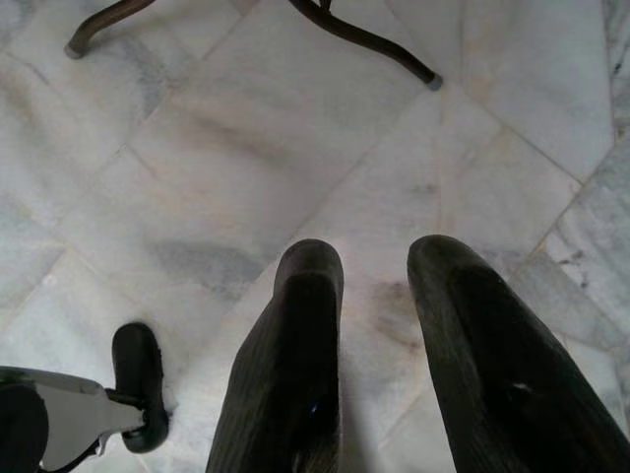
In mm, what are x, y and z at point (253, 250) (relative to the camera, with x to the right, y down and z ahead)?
(-101, 31, 647)

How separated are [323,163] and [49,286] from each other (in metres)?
0.490

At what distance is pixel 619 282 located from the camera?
2.164ft

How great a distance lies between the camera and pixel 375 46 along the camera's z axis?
573mm

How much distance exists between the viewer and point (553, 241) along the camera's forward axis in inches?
26.10

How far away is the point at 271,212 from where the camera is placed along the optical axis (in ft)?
2.144

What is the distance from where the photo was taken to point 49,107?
0.670 m

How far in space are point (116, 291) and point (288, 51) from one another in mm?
493

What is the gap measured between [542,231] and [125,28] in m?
0.796

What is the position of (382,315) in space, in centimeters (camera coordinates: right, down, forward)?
(10.9, 13.6, 64.2)

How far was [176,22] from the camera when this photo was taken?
0.685 m

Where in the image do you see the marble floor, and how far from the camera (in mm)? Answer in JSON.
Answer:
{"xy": [197, 148], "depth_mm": 662}

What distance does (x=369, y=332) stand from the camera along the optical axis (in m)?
0.639

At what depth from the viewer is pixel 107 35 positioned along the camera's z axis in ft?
2.238

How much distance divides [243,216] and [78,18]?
0.456 meters
